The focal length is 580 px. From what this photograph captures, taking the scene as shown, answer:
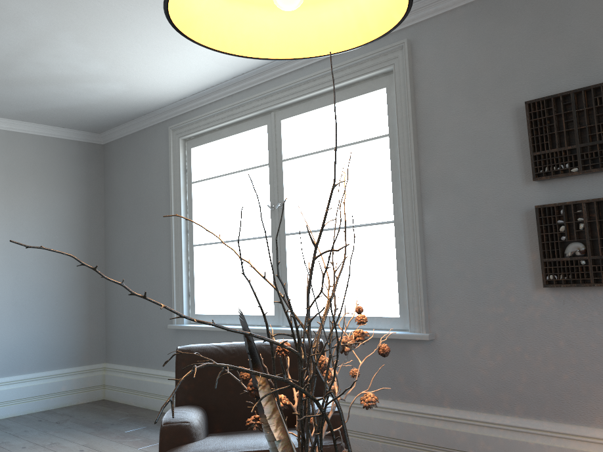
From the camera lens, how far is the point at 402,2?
120cm

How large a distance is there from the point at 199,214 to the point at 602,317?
3.51m

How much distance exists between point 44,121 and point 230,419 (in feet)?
12.8

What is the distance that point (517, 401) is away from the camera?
3037mm

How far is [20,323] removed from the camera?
546 cm

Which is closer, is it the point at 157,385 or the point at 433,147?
the point at 433,147

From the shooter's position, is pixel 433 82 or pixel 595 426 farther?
pixel 433 82

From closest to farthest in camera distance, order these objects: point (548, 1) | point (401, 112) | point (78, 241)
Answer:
point (548, 1) → point (401, 112) → point (78, 241)

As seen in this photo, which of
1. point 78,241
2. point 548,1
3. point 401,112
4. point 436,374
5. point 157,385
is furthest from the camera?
point 78,241

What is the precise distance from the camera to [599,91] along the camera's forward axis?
279 centimetres

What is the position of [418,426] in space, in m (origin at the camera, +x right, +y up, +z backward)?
(0.68, -1.17, -3.39)

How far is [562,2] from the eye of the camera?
2.95 m

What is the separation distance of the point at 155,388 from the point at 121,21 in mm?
3234

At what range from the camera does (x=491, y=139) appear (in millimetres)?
3189

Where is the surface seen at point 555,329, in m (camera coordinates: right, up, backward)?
(1.27, -0.52, -2.92)

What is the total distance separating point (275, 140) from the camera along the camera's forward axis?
14.6ft

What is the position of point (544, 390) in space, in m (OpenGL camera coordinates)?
(1.23, -0.83, -2.94)

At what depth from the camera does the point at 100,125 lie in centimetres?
582

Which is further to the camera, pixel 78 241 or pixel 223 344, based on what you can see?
pixel 78 241

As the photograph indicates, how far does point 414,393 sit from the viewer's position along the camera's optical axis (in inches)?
137

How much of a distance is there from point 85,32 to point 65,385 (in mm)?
3523

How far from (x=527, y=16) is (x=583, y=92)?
570mm

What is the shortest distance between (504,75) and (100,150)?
445cm
